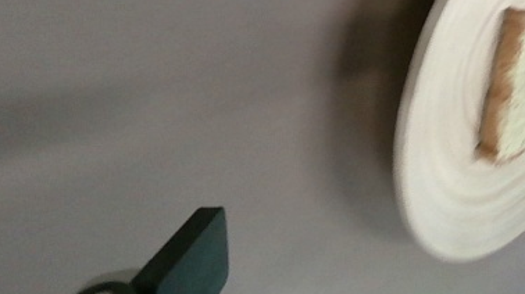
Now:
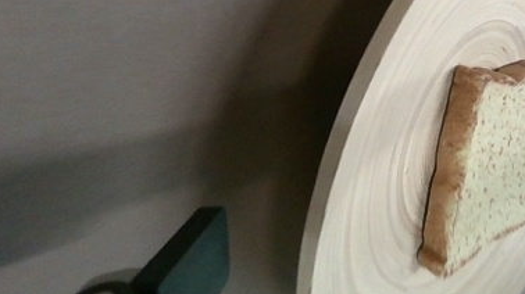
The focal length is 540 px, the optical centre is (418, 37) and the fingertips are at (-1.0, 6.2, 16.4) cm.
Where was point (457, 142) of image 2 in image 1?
[507, 64]
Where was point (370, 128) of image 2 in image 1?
[443, 44]
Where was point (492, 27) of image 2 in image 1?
out of view
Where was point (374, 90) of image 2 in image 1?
[444, 21]
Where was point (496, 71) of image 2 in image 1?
out of view
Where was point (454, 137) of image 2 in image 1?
[505, 61]
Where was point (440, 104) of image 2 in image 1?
[495, 35]
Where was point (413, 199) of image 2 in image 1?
[473, 105]
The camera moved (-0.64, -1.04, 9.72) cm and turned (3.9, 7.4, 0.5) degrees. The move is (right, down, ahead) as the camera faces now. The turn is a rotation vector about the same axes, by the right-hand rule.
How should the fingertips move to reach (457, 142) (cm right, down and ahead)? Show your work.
Match in image 1: (507, 64)
Lens distortion: small
With the camera's turn undone = (507, 64) rotated by (-3.9, -7.4, -0.5) degrees = (437, 100)
Parallax in y = 100 - 142 = -42 px
Pixels from centre = 100 - 37 = 63 px
Depth = (focal length * move down - pixels from centre * move ahead) / parallax = (540 * (-1.04) - 63 * 9.72) / (-42) = (-561.6 - 612.36) / (-42) = -1173.96 / (-42) = 28.0 cm
Right of the camera = (x - centre x) * depth / focal length = (457 - 418) * 28.0 / 540 = 2.0 cm
Down from the camera = (y - centre y) * depth / focal length = (142 - 37) * 28.0 / 540 = 5.4 cm
From the fingertips = (right, down, depth) - fingertips = (2.0, 5.4, 28.0) - (-1.0, 6.2, 16.4) = (3.0, -0.8, 11.6) cm
Between the fingers? no
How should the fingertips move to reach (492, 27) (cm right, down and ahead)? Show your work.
Match in image 1: out of view, so can't triangulate
Estimated depth ~ 29.1 cm
Right of the camera = (x - centre x) * depth / focal length = (492 - 418) * 29.1 / 540 = 4.0 cm
Down from the camera = (y - centre y) * depth / focal length = (27 - 37) * 29.1 / 540 = -0.5 cm
From the fingertips = (right, down, depth) - fingertips = (4.0, -0.5, 29.1) - (-1.0, 6.2, 16.4) = (5.0, -6.7, 12.7) cm
Between the fingers? no
